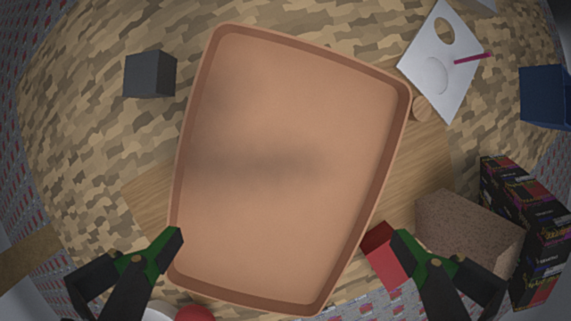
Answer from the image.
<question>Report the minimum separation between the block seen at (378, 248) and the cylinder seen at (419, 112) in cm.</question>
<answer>13</answer>
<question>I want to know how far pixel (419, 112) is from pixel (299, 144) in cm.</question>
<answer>14</answer>
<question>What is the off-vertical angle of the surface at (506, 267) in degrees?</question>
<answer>90</answer>
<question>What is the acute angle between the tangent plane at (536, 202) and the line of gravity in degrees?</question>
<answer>0</answer>
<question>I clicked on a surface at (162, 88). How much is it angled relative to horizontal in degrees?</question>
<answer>90</answer>
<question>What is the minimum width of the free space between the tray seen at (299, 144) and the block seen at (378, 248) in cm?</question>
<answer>1</answer>
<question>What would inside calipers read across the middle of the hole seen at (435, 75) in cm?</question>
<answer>5</answer>
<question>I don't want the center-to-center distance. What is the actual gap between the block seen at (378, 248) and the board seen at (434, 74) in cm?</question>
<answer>15</answer>
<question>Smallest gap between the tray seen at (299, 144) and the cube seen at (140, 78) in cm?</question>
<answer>3</answer>
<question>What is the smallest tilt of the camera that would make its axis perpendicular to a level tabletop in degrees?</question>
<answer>11</answer>
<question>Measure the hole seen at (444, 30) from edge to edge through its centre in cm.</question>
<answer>4</answer>
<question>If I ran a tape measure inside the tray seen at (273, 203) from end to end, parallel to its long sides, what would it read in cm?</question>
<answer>32</answer>
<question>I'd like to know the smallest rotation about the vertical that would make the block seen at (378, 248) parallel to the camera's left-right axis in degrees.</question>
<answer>56</answer>
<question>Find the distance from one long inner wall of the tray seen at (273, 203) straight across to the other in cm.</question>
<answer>21</answer>
